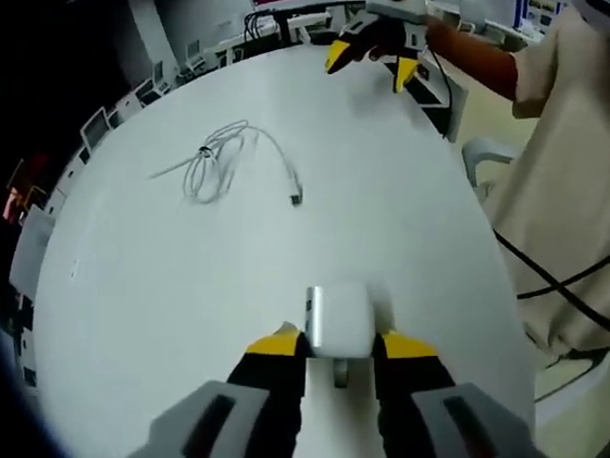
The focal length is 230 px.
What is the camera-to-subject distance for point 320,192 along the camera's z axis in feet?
0.64

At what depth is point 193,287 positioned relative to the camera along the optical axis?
0.18m

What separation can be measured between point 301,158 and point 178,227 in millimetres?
149

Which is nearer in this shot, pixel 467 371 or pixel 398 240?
pixel 467 371

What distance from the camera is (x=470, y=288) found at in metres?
0.12

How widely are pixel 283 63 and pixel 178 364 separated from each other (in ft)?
1.90

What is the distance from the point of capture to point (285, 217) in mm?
189

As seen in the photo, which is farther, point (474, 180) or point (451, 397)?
point (474, 180)

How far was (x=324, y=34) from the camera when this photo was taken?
1.642 feet

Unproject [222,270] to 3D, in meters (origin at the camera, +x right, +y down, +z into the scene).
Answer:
(-0.068, 0.034, 0.177)

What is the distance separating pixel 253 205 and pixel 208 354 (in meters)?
0.13

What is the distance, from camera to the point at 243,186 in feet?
0.73

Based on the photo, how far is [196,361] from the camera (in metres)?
0.14

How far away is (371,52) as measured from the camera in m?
0.24

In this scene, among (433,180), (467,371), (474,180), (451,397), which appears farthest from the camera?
(474,180)

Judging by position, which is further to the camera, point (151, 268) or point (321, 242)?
point (151, 268)

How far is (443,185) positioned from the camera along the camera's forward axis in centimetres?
16.6

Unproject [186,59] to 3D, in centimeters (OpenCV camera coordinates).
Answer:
(-207.7, -271.3, 261.7)

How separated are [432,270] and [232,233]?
0.532ft

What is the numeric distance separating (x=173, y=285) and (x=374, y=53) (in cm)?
37.2

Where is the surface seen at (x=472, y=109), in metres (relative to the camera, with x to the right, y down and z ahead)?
(1.139, -0.845, 1.117)

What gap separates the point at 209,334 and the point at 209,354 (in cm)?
1.5

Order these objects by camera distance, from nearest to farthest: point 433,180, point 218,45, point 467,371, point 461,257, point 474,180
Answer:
point 467,371, point 461,257, point 433,180, point 474,180, point 218,45
